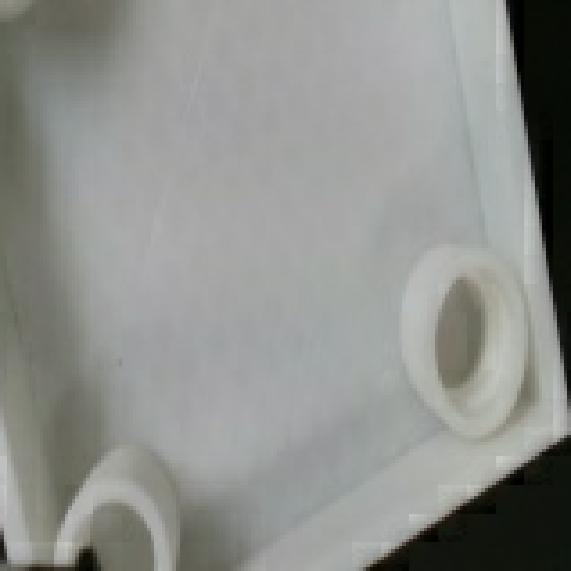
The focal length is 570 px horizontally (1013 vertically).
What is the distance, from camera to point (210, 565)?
189 millimetres

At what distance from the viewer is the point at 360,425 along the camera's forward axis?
193 mm

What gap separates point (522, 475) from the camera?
20.3 centimetres

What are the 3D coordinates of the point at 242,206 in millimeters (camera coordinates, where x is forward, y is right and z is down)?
(187, -14, -15)

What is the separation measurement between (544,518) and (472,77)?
0.094 meters

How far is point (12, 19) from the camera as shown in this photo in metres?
0.177

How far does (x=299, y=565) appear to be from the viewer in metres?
0.175

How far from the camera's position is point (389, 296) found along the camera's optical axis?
0.193 m

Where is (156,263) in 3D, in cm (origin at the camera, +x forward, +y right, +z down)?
(18.4, -4.2, -0.4)

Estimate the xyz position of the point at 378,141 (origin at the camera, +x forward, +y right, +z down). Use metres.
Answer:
(0.191, 0.032, -0.027)

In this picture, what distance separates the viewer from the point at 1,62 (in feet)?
0.581

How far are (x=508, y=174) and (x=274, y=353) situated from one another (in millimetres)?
81

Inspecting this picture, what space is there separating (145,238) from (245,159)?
35 mm

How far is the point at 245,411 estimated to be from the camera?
188 millimetres

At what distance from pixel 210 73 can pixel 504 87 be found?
0.092 meters

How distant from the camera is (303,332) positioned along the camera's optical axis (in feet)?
0.624

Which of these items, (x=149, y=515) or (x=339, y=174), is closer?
(x=149, y=515)

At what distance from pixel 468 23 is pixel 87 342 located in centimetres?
13.4

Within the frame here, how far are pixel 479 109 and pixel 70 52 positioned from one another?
0.428ft

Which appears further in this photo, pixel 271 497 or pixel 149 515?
pixel 271 497

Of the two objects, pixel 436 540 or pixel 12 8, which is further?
pixel 436 540
